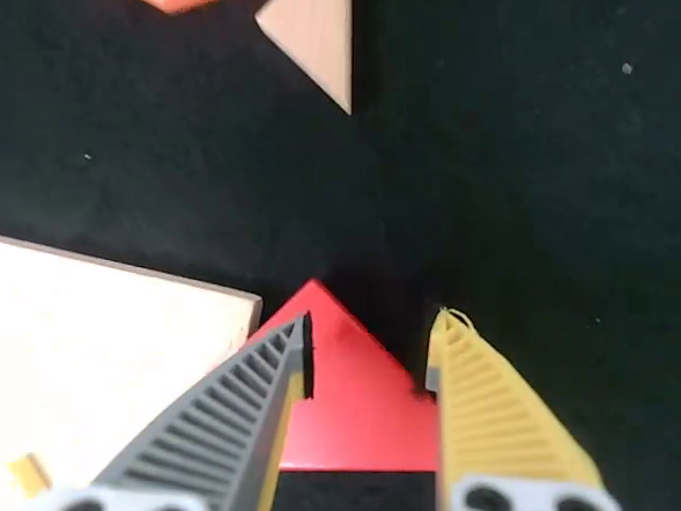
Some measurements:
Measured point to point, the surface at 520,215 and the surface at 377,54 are 5.5 centimetres apart.
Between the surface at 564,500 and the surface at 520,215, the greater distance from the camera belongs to the surface at 520,215.
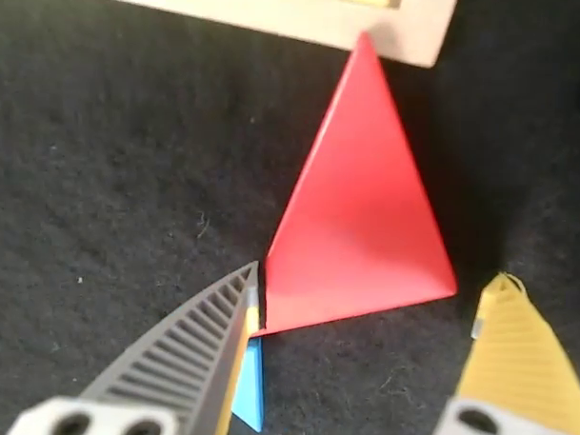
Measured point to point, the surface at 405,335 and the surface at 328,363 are 2.7 centimetres apart.
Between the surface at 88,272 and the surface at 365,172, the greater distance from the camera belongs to the surface at 88,272.
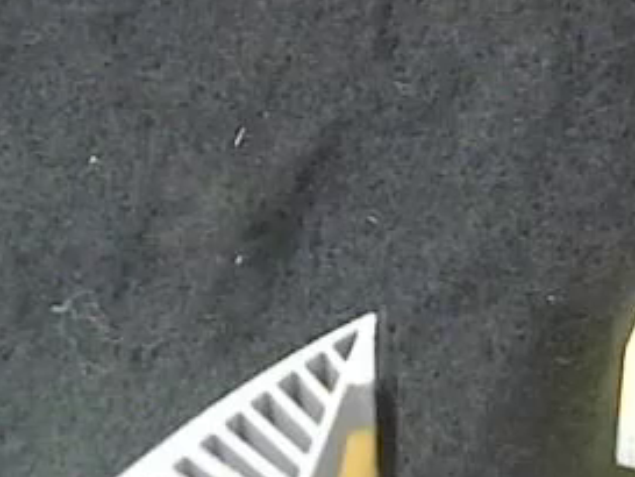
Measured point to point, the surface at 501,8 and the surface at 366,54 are 2.1 centimetres apart.
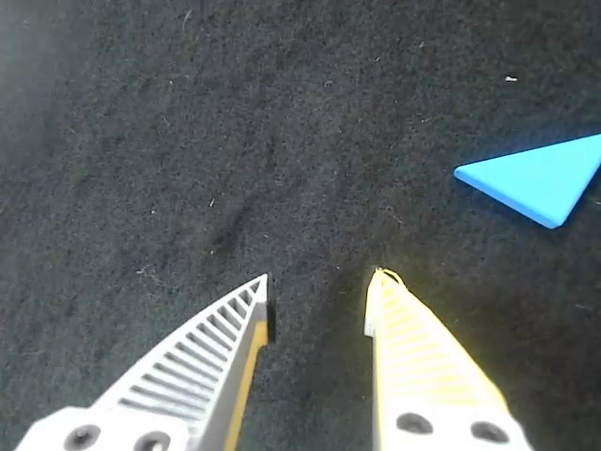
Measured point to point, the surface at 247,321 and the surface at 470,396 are 5.2 centimetres apart.
